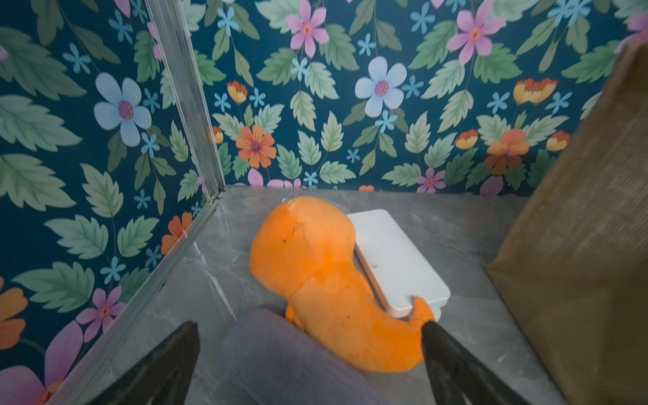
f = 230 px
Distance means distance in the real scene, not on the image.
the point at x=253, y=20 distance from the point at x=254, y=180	0.286 m
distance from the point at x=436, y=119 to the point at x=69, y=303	0.589 m
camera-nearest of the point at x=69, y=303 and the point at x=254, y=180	the point at x=69, y=303
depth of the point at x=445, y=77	0.380 m
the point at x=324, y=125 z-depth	0.446 m
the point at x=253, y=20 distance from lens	0.375 m
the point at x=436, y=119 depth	0.413 m
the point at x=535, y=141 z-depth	0.415 m
